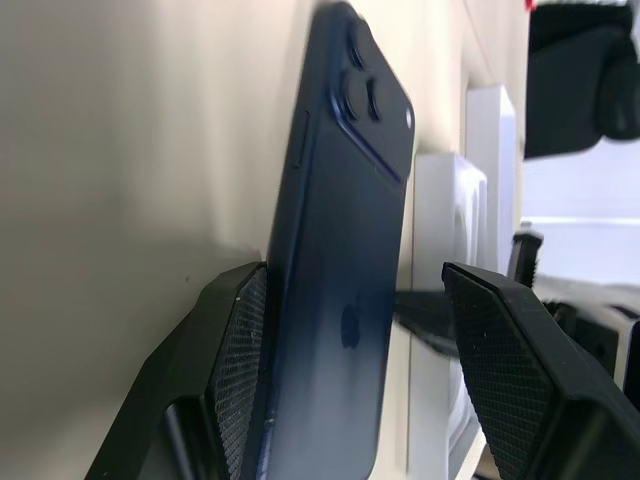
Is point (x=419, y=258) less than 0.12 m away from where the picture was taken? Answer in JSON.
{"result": false}
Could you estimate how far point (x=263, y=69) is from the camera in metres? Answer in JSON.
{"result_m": 0.099}
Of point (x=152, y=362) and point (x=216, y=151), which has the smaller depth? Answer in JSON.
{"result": "point (x=152, y=362)"}
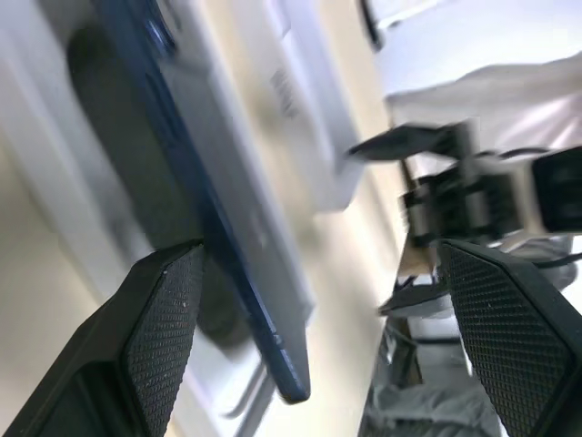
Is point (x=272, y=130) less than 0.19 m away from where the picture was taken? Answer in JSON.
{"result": false}
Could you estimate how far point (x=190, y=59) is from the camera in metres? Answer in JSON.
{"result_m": 0.126}
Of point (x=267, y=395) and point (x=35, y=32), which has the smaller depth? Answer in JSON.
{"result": "point (x=35, y=32)"}
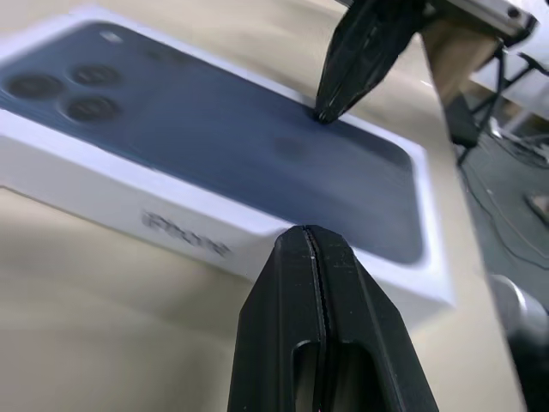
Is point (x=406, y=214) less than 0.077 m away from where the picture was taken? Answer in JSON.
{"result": false}
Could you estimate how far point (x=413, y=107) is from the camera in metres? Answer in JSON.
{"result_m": 0.266}
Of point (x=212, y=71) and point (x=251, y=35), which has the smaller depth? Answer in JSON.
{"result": "point (x=212, y=71)"}
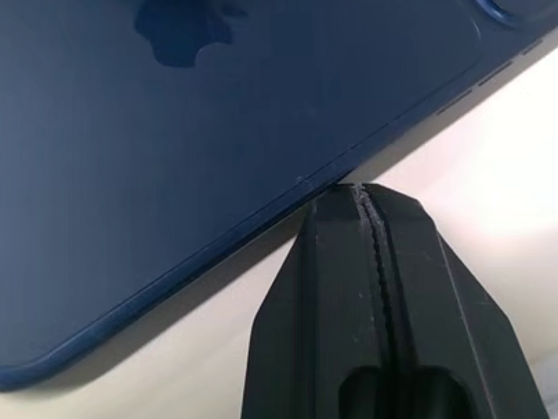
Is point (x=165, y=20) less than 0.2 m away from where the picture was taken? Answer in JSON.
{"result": true}
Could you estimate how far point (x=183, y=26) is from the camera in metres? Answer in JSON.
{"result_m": 0.095}
